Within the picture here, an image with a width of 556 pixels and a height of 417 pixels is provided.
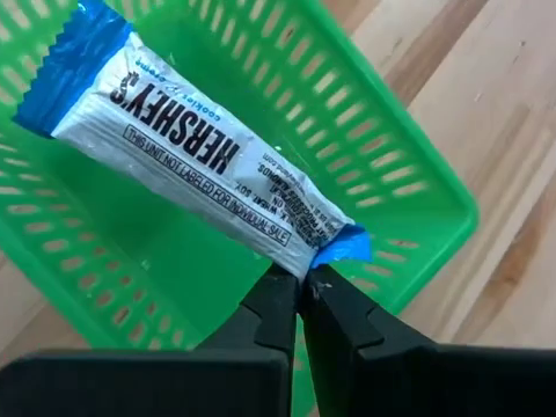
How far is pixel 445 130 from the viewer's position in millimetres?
195

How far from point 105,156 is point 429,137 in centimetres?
16.1

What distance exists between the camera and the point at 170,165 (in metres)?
0.083

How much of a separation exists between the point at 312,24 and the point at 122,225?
0.102 m

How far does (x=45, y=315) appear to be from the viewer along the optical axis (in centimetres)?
13.9

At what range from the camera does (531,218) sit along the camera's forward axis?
20.5 centimetres

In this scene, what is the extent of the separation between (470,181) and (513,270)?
0.172 ft

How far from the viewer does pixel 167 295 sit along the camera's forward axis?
15.0 centimetres

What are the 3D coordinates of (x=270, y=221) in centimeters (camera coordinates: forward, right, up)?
(8.9, -0.2, -0.3)

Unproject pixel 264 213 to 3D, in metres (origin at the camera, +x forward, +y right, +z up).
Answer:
(0.088, -0.003, -0.001)

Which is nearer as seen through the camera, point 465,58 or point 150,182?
point 150,182

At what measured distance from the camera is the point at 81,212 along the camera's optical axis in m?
0.142

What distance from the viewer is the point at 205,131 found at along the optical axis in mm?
84

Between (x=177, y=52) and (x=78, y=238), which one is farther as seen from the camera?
(x=177, y=52)

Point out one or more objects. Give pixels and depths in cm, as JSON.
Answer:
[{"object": "green basket", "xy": [402, 152], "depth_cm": 12.5}, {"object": "blue-and-white candy bar", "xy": [196, 156], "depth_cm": 8.3}]

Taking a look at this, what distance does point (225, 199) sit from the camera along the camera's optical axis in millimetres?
86

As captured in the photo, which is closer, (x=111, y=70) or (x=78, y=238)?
(x=111, y=70)

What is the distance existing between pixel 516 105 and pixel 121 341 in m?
0.224
